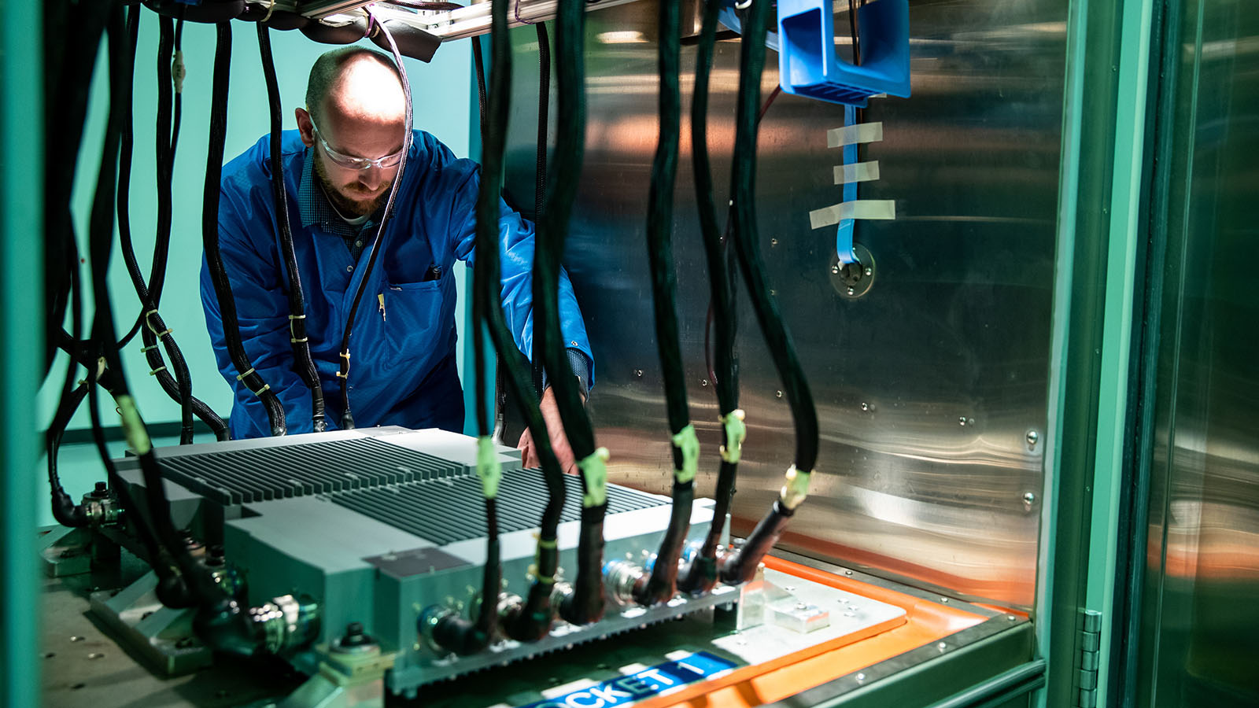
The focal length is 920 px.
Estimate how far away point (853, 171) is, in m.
1.08
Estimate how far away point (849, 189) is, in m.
1.09
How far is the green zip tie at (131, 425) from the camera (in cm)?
53.8
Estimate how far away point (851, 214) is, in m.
1.09
